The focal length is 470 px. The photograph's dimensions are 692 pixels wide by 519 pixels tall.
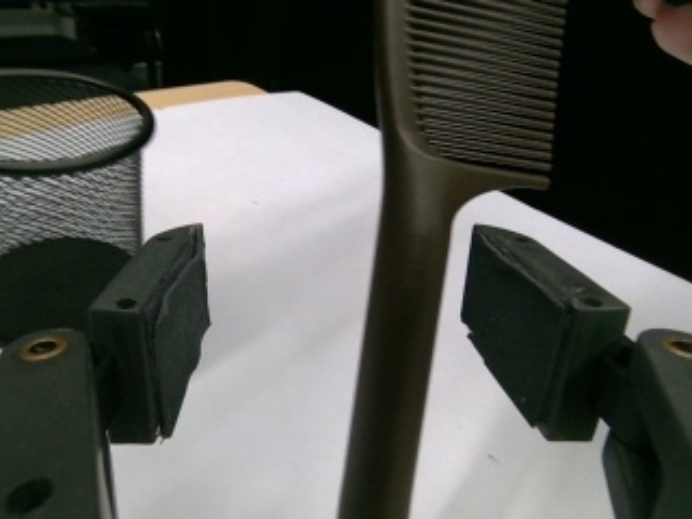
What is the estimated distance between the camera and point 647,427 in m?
0.066

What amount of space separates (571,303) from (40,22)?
1.693 meters

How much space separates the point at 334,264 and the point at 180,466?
0.523 feet

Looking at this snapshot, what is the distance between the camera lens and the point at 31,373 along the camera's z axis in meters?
0.062

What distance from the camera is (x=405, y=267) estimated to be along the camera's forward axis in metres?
0.101

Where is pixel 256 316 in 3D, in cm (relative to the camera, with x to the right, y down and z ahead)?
(-4.9, 3.1, 25.4)

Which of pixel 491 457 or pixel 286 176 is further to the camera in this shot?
pixel 286 176

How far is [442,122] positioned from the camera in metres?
0.110

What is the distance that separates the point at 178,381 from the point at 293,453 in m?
0.128

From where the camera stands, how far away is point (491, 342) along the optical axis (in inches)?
3.96

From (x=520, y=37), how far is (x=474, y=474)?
0.585 ft

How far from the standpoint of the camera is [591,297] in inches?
3.20

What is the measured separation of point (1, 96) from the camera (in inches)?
7.55

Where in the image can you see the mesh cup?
[27, 204]

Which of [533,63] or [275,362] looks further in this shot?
[275,362]

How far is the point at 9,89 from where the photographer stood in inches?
7.61

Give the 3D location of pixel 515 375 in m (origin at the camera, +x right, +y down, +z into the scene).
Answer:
(0.032, 0.022, 0.092)
